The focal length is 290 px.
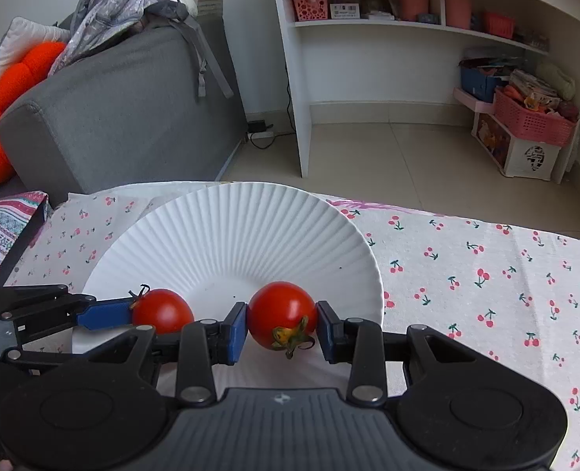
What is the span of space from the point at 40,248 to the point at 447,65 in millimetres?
1332

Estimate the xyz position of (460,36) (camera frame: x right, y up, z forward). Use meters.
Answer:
(0.661, 0.765, 0.778)

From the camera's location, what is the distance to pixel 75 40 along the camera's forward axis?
0.385m

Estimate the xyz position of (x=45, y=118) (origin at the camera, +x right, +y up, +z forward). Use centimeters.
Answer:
(-33.4, 16.5, 27.0)

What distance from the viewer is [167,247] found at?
225 millimetres

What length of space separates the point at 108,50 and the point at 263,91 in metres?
0.735

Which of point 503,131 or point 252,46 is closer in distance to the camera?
point 503,131

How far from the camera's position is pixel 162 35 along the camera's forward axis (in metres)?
0.489

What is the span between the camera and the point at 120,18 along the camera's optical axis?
395 mm

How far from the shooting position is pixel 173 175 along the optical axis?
60.6 cm

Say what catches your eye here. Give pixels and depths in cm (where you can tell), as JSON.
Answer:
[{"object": "white cherry-print tablecloth", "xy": [478, 272], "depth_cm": 19.7}, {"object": "orange cushion", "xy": [5, 93]}, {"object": "grey sofa", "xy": [126, 104], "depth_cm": 43.0}]

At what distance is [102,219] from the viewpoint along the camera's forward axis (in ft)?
1.034

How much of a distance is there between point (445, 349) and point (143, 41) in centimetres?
65.9

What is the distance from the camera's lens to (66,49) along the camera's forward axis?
389 mm

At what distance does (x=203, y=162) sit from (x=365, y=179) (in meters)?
0.473

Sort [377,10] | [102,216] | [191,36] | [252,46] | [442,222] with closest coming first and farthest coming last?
[442,222] < [102,216] < [191,36] < [377,10] < [252,46]

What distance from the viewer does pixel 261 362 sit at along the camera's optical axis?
16.5 centimetres
